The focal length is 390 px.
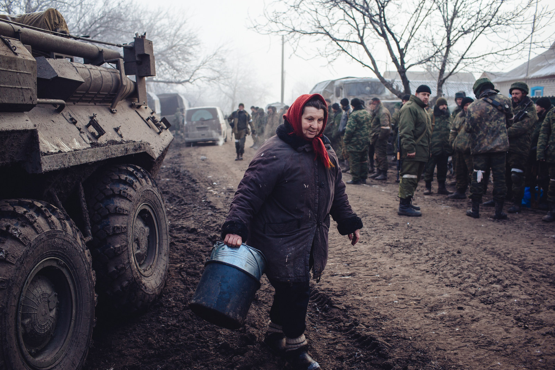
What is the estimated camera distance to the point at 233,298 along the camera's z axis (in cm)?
210

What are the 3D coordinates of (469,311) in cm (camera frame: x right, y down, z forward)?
(155, 102, 314)

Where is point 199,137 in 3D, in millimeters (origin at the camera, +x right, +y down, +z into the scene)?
(-3534, -2131, 17594)

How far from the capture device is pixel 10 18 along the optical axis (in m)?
3.86

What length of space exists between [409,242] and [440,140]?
3.88m

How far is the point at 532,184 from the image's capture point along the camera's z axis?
6590mm

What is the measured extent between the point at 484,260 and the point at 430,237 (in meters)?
0.91

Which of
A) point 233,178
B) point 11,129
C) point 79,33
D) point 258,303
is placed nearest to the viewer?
point 11,129

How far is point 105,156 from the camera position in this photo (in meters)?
2.83

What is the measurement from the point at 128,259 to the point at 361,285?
2.10 meters

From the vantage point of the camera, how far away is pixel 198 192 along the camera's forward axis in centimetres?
795

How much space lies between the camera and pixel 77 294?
7.41 ft

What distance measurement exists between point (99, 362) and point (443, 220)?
4969 mm

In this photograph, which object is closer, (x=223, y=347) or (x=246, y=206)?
(x=246, y=206)

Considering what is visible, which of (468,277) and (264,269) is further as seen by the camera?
(468,277)

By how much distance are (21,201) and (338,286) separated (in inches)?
104

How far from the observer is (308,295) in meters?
2.49

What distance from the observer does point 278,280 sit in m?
2.38

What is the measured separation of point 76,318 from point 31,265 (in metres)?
0.53

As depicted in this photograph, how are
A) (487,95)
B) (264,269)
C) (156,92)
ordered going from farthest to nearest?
1. (156,92)
2. (487,95)
3. (264,269)

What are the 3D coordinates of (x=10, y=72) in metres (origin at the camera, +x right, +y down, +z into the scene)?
(-1.34, -0.56, 1.95)

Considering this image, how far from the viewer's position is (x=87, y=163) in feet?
8.64

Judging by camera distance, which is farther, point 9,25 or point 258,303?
point 258,303
